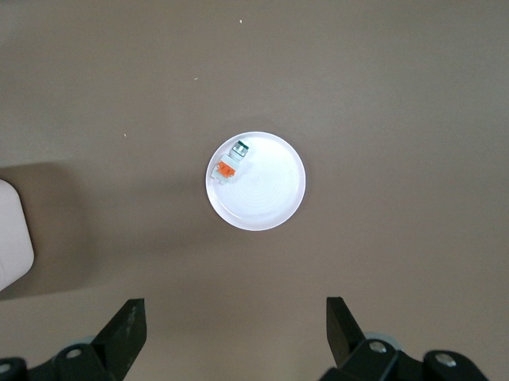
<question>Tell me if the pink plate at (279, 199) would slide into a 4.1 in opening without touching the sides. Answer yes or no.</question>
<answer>no</answer>
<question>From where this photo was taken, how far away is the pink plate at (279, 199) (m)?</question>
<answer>Somewhere near 0.590 m.</answer>
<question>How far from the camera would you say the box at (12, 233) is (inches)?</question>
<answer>I'd say 21.2 in.</answer>
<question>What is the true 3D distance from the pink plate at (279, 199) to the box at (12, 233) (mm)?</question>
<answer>About 482 mm apart.</answer>
